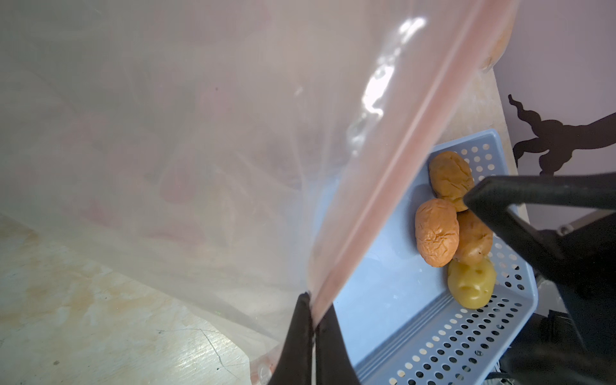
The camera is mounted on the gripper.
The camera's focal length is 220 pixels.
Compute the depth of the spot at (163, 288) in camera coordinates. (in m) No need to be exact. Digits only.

0.19

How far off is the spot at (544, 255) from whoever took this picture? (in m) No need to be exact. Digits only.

0.11

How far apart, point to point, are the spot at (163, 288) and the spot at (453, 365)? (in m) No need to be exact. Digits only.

0.33

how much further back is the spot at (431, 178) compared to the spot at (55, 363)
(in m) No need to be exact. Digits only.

0.19

